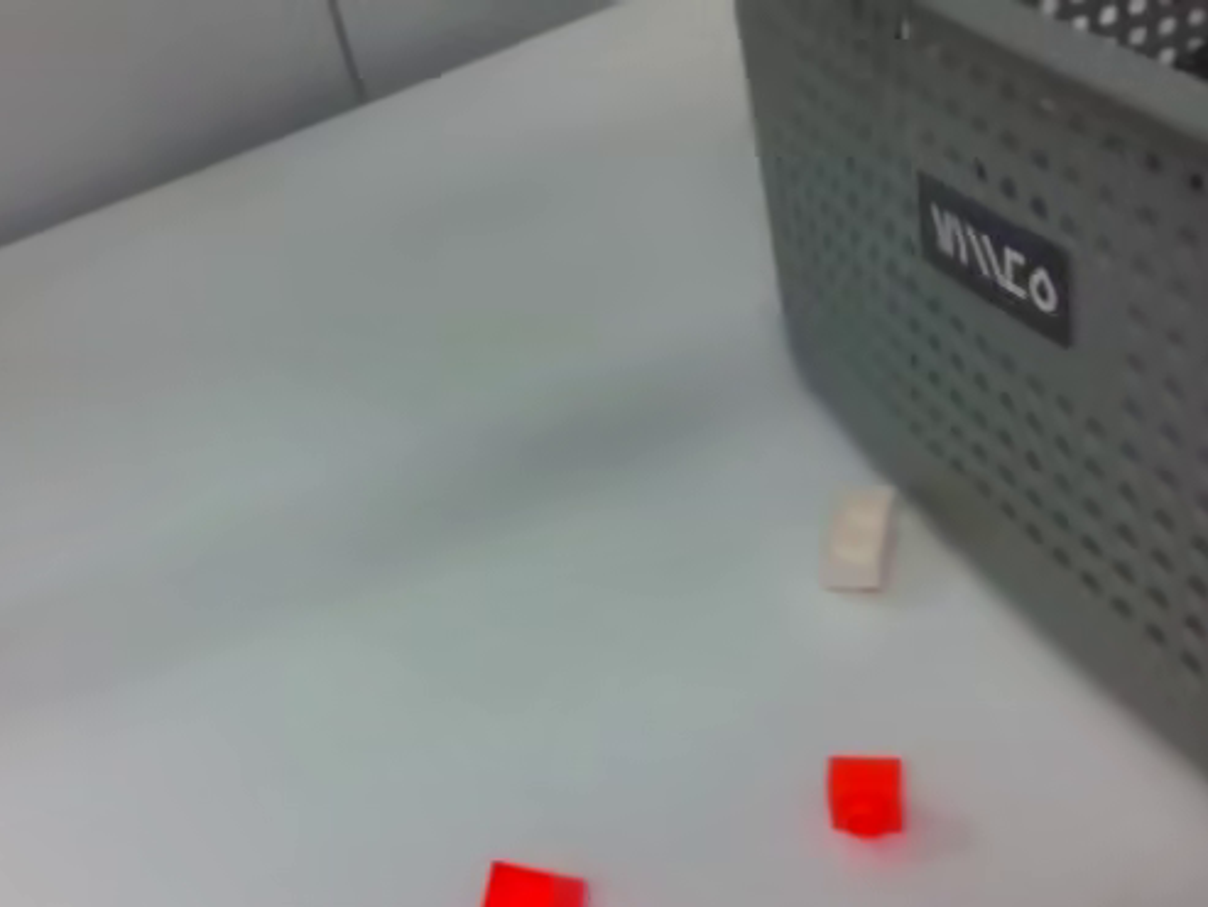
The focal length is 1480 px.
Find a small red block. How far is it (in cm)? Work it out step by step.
Pixel: (863, 783)
Endpoints: (866, 758), (866, 837)
Apparent size = 837 - 758 = 79 px
True size: about 1.8 cm
Distance = focal length * true size / apparent size = 1480 * 1.8 / 79 = 33.7 cm
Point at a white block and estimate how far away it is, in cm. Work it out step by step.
Pixel: (858, 550)
Endpoints: (828, 534), (891, 543)
Apparent size = sqrt((891 - 828)^2 + (543 - 534)^2) = 64 px
True size: about 1.6 cm
Distance = focal length * true size / apparent size = 1480 * 1.6 / 64 = 37.0 cm
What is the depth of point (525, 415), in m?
0.499
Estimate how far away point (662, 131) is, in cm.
62.5
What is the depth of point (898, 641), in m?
0.381
